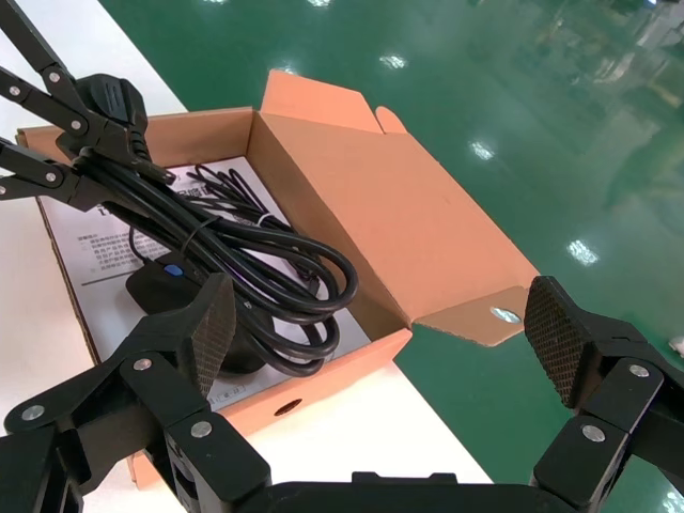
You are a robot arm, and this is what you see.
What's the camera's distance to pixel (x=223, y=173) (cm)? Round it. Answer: Around 42 cm.
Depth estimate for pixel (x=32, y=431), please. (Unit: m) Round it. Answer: Around 0.08 m.
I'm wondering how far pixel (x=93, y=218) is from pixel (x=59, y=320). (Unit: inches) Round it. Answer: Around 3 in.
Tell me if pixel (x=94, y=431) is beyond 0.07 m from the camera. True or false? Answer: True.
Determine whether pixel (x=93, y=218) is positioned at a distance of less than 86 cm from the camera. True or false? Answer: True.
